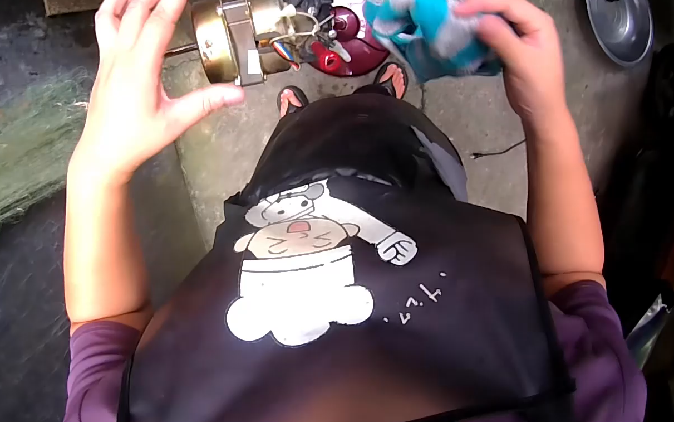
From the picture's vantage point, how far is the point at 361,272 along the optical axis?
0.21m

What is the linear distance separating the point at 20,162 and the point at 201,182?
107.8 centimetres

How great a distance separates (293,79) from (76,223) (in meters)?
1.18

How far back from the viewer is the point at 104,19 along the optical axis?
0.597 ft

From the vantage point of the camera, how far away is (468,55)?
0.831 ft

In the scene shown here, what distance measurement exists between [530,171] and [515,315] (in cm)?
19.2

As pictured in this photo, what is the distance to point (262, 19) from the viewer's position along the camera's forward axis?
23.1cm

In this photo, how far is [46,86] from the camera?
65.4cm

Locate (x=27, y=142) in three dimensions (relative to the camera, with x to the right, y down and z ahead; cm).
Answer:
(-72.6, -16.4, 56.1)

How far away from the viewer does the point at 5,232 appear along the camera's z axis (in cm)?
60.4

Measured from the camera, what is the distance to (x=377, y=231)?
23.4 centimetres

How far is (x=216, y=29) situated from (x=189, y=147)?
1.42 meters

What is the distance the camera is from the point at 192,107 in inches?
8.88

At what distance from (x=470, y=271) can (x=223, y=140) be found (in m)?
1.44

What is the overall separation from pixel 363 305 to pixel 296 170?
9.33 inches

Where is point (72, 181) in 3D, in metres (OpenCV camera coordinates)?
(-0.214, -0.023, 0.220)

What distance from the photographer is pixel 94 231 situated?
0.771 ft

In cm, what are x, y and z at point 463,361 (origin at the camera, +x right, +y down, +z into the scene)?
(7.6, 8.3, 17.3)
